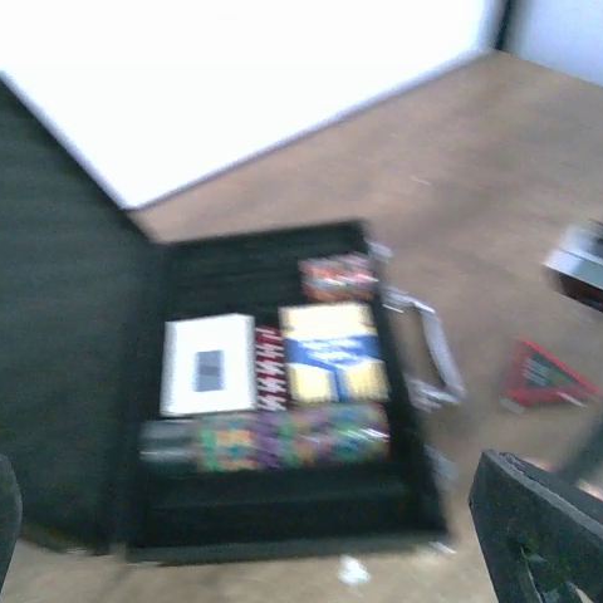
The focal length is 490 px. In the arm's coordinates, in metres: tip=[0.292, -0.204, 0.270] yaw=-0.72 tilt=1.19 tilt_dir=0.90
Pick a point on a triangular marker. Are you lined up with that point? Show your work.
Triangular marker: at (540, 380)
Where the gripper would land, going straight down: below the picture
Offset right in the picture ≈ 0.191 m
Offset up in the picture ≈ 0.169 m
Picture right, in the arm's axes = (cos(yaw), sin(yaw)) = (cos(-0.72), sin(-0.72)) = (0.752, -0.659)
Picture up, in the arm's axes = (-sin(yaw), cos(yaw)) = (0.659, 0.752)
Move = offset right × picture right + offset up × picture up = 0.191 × (0.752, -0.659) + 0.169 × (0.659, 0.752) = (0.255, 0.001) m
Target = tip + move = (0.292, -0.204) + (0.255, 0.001) = (0.547, -0.203) m
Distance to move = √(0.255² + 0.001²) = 0.255 m
Lined up (within 0.02 m)? 0.255 ≥ 0.02, so no
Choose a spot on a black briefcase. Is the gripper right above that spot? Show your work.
Black briefcase: at (6, 300)
Where the gripper would land, going straight down: below the picture
Offset right in the picture ≈ -0.172 m
Offset up in the picture ≈ 0.182 m
Picture right, in the arm's axes = (cos(yaw), sin(yaw)) = (cos(-0.72), sin(-0.72)) = (0.752, -0.659)
Picture up, in the arm's axes = (-sin(yaw), cos(yaw)) = (0.659, 0.752)
Move = offset right × picture right + offset up × picture up = -0.172 × (0.752, -0.659) + 0.182 × (0.659, 0.752) = (-0.009, 0.250) m
Target = tip + move = (0.292, -0.204) + (-0.009, 0.250) = (0.283, 0.046) m
Distance to move = √((-0.009)² + 0.250²) = 0.250 m
Lined up (within 0.02 m)? 0.250 ≥ 0.02, so no
